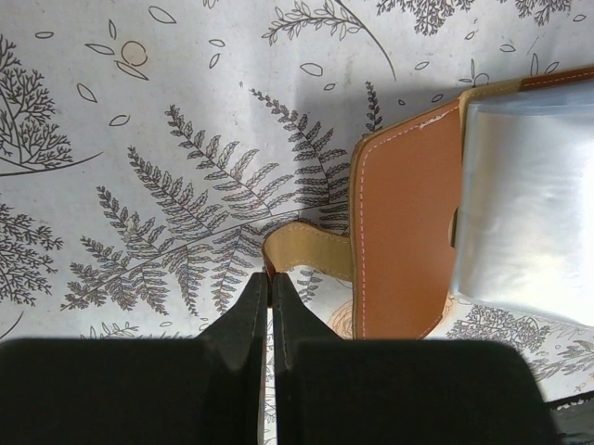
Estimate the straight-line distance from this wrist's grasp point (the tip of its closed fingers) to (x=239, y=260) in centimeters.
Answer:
2.3

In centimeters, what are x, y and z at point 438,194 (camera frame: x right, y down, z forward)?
(5.3, -1.1, 15.3)

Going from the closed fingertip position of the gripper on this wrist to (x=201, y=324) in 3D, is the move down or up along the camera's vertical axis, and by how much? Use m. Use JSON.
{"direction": "down", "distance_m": 0.025}

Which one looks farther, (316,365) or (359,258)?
(359,258)

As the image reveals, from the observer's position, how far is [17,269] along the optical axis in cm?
13.8

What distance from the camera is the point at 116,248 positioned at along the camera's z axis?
0.482 ft

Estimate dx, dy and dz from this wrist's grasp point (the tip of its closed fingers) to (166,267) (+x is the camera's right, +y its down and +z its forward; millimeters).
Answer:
(-43, -2, 8)

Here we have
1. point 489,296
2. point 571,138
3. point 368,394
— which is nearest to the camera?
point 368,394

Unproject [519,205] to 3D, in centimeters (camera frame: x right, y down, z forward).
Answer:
(8.6, -0.7, 15.8)

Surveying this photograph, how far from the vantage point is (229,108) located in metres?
0.137

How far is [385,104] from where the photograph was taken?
155 millimetres

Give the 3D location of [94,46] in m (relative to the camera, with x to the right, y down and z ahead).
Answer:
(-0.061, -0.053, 0.116)

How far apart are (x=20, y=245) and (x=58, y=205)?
0.068ft

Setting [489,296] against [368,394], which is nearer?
[368,394]

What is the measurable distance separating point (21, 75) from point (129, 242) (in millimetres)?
64

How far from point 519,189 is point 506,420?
0.479 ft

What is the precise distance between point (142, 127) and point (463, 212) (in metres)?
0.128

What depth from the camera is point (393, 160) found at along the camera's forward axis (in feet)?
0.427

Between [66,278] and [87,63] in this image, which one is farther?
[66,278]

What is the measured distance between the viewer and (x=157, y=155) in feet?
0.447

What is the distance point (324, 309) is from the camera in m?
0.194

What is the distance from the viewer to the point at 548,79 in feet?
0.568

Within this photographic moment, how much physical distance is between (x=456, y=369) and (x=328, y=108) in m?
0.128

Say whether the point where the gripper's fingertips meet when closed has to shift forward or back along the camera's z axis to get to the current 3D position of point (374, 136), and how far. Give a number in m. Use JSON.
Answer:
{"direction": "back", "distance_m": 0.024}

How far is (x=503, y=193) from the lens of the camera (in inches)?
6.22

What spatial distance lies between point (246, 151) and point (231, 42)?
0.037 meters

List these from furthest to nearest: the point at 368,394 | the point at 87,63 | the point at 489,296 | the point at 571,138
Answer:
the point at 489,296, the point at 571,138, the point at 87,63, the point at 368,394
